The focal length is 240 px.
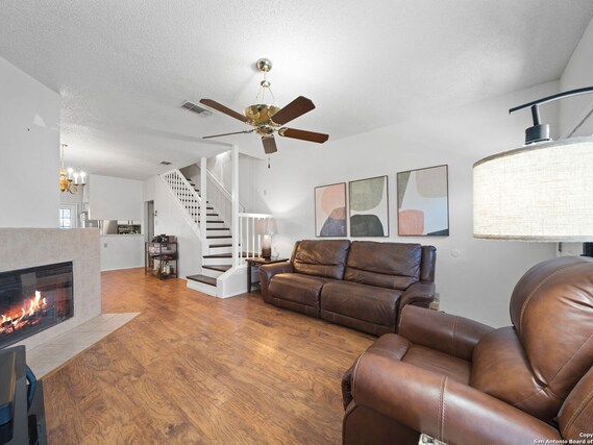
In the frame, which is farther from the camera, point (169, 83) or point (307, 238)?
point (307, 238)

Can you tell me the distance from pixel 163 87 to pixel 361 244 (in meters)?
3.01

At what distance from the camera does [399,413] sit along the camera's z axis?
33.6 inches

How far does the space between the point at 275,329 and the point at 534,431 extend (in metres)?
2.28

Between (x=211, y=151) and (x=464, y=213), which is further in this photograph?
(x=211, y=151)

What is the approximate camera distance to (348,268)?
3.36 metres

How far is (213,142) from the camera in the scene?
4.03m

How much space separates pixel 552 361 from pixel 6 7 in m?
3.31

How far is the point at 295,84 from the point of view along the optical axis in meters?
2.37

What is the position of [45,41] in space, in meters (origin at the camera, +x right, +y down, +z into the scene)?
(-1.92, -1.39, 1.74)

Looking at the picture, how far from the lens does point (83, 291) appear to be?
9.45 ft

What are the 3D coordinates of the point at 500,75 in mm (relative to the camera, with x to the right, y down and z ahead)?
(1952, -1408, 2319)

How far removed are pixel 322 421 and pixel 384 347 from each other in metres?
0.59

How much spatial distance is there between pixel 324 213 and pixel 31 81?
376 centimetres

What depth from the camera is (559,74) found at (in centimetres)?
231

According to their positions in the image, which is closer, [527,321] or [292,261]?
[527,321]

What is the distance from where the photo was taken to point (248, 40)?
1.76m

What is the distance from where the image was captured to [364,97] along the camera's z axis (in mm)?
2657

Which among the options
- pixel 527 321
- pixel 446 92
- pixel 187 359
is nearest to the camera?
pixel 527 321

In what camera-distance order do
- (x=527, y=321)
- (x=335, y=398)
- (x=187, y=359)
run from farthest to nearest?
(x=187, y=359), (x=335, y=398), (x=527, y=321)

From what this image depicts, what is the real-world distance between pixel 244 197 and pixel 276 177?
1.16 metres

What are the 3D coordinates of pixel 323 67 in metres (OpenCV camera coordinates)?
(0.24, -1.39, 2.12)

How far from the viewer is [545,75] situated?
91.8 inches
